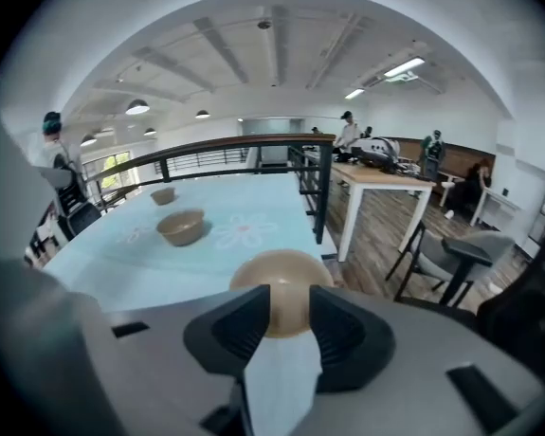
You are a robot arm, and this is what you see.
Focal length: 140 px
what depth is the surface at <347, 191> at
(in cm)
281.7 cm

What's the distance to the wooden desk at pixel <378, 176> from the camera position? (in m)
0.836 m

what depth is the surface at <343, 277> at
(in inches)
40.1 in

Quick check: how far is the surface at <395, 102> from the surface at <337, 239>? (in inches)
203.5 in

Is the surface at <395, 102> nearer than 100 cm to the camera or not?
No

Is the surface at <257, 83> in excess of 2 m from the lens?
Yes

